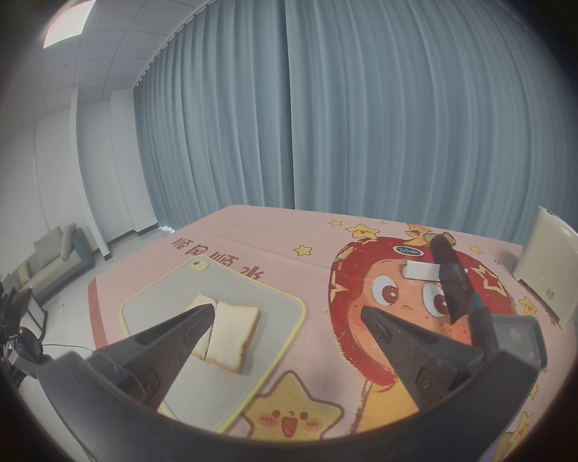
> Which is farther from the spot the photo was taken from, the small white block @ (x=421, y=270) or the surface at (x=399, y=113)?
surface at (x=399, y=113)
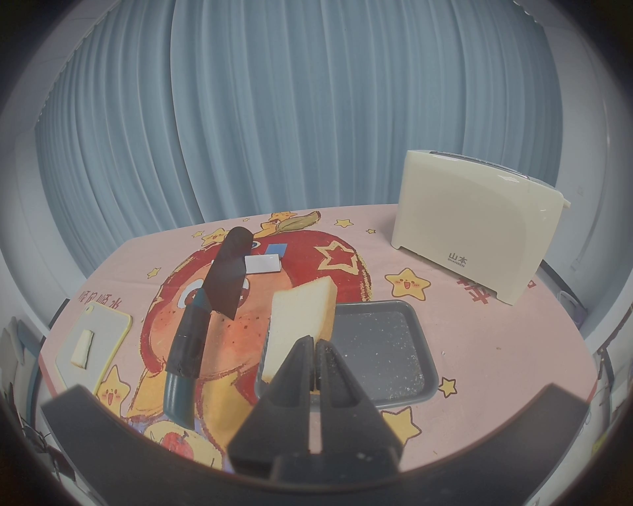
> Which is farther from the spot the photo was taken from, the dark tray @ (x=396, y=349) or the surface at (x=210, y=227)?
surface at (x=210, y=227)
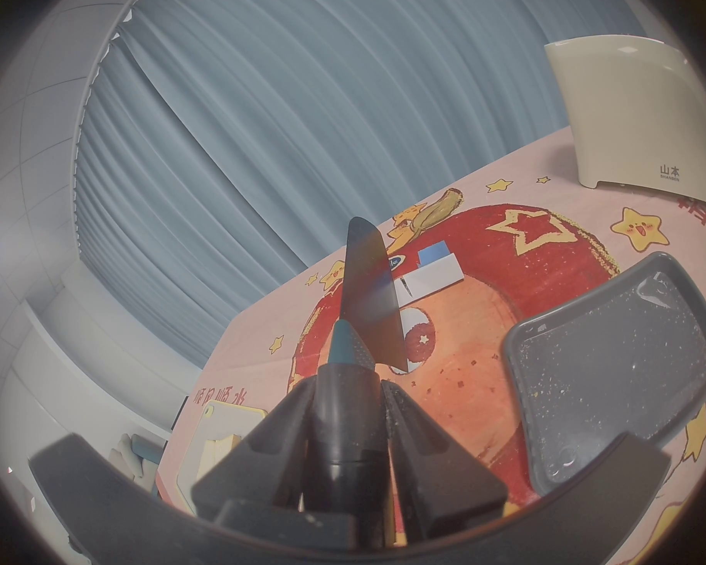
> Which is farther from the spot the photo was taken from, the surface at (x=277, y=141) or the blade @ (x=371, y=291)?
surface at (x=277, y=141)
